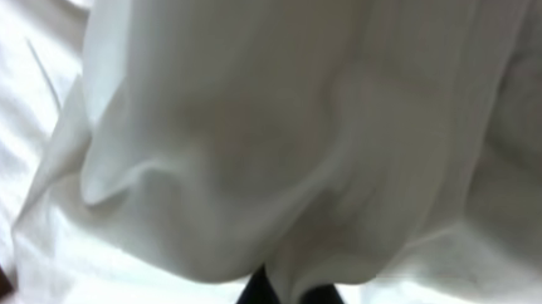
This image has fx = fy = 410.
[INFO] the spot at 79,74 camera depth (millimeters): 116
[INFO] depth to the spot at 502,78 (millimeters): 77
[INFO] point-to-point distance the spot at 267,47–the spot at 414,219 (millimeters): 49
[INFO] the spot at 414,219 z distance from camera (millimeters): 88
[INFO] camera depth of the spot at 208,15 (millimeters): 89
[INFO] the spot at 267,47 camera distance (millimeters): 88
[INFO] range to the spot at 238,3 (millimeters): 86
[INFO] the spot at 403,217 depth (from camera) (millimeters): 89
